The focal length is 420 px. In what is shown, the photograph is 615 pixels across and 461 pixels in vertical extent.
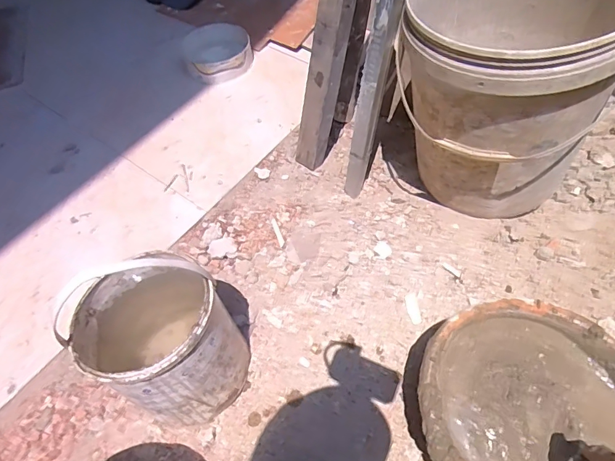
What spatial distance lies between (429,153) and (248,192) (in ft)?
1.187

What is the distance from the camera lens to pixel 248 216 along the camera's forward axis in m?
0.815

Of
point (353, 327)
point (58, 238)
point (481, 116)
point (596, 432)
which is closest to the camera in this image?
point (596, 432)

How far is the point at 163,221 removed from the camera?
2.652ft

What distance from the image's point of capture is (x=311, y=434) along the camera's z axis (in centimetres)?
57.1

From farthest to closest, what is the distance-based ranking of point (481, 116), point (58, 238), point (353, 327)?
point (58, 238), point (353, 327), point (481, 116)

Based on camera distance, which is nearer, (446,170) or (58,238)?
(446,170)

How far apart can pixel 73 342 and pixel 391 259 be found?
0.494 m

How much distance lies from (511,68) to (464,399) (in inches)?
15.05

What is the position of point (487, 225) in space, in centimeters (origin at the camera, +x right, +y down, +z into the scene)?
(32.5, -0.9, 75.2)

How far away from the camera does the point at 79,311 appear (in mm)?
528

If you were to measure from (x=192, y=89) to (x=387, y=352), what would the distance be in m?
1.257

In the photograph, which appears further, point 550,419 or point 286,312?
point 286,312

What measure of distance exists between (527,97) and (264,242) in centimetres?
48.1

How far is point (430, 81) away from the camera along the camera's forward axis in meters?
0.572

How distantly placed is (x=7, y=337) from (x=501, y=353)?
0.767 meters

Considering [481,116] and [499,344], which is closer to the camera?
[499,344]

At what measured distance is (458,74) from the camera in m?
0.521

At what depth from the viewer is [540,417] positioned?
0.461 m

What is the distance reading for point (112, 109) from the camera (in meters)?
1.370

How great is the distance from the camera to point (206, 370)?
524 mm

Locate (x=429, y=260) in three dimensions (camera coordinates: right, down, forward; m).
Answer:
(0.212, 0.052, 0.722)

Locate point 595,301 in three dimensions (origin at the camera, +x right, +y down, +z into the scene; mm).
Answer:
(448, 111, 647)
